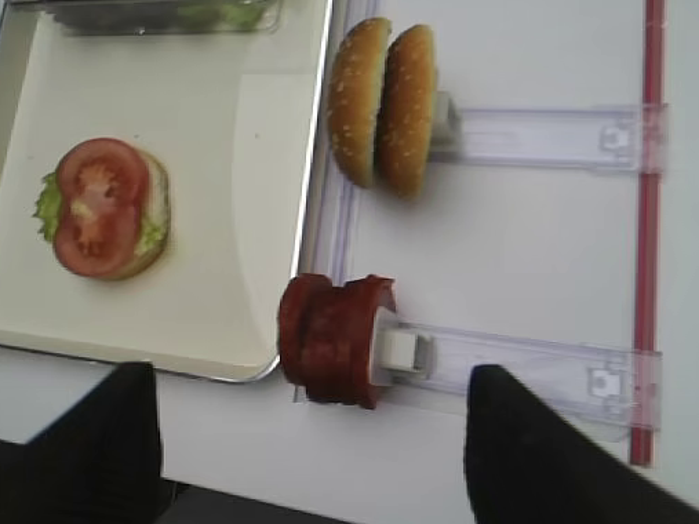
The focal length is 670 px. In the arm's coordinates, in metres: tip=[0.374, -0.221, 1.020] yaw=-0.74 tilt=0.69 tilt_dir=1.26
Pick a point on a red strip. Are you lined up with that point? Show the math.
Red strip: pixel (655, 8)
Where the gripper would land, going straight down: (472, 402)
Offset right in the picture ~ 0.111 m
Offset up in the picture ~ 0.214 m
Picture right, in the arm's axes = (cos(yaw), sin(yaw)) = (cos(-0.74), sin(-0.74)) = (0.738, -0.674)
Picture up, in the arm's axes = (-sin(yaw), cos(yaw)) = (0.674, 0.738)
Move = offset right * picture right + offset up * picture up = 0.111 * (0.738, -0.674) + 0.214 * (0.674, 0.738) = (0.226, 0.083) m
Target = tip + move = (0.374, -0.221) + (0.226, 0.083) = (0.600, -0.138) m
Length of the move = sqrt(0.226**2 + 0.083**2) = 0.241 m
Lined up (within 0.02 m)? 0.241 >= 0.02, so no
